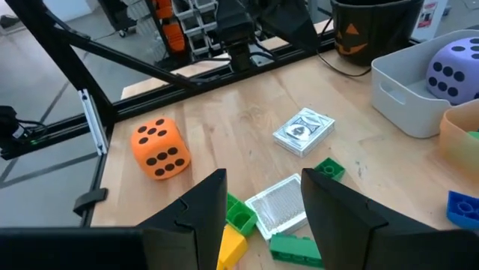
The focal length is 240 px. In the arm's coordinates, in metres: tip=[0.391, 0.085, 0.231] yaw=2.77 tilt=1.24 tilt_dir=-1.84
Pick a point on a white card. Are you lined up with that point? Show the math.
White card: pixel (278, 204)
Where the gripper would land if lowered straight down: below the image
Offset right in the image ≈ -0.016 m
Offset up in the image ≈ 0.118 m
Image right, in the arm's axes = (cos(yaw), sin(yaw)) = (cos(2.77), sin(2.77)) = (-0.932, 0.363)
Image up, in the arm's axes = (-sin(yaw), cos(yaw)) = (-0.363, -0.932)
Move = offset right × image right + offset up × image up = -0.016 × (-0.932, 0.363) + 0.118 × (-0.363, -0.932) = (-0.028, -0.116) m
New position = tip + move = (0.391, 0.085) + (-0.028, -0.116) = (0.363, -0.031) m
Distance to move = √((-0.028)² + (-0.116)²) = 0.119 m
Lined up (within 0.02 m)? 0.119 ≥ 0.02, so no
